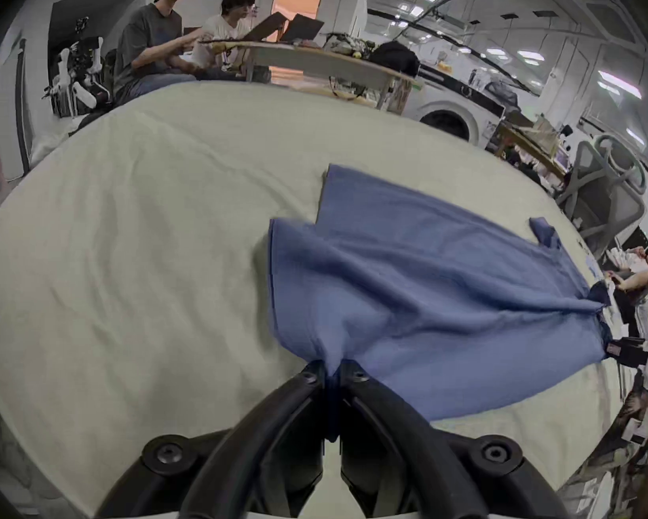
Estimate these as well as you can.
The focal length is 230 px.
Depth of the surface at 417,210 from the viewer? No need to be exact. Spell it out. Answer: ten inches
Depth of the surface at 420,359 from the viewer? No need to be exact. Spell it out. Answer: six inches
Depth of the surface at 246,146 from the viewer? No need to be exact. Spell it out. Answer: twelve inches
